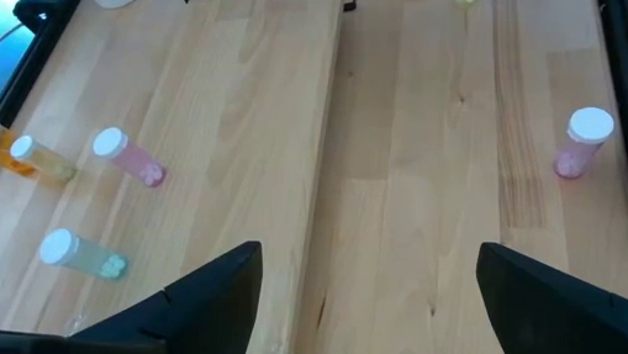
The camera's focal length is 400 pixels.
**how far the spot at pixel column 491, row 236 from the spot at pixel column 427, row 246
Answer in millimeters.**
51 mm

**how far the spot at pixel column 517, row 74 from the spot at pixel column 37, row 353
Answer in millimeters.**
417 mm

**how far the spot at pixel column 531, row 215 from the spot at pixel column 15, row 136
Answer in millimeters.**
559 mm

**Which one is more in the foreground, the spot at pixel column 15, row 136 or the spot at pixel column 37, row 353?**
the spot at pixel column 37, row 353

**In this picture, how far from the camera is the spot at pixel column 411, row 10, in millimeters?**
451 mm

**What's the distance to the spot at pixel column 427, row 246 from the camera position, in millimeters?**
320 mm

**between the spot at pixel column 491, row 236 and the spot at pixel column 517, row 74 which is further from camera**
the spot at pixel column 517, row 74

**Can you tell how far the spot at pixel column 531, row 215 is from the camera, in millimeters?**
308 mm

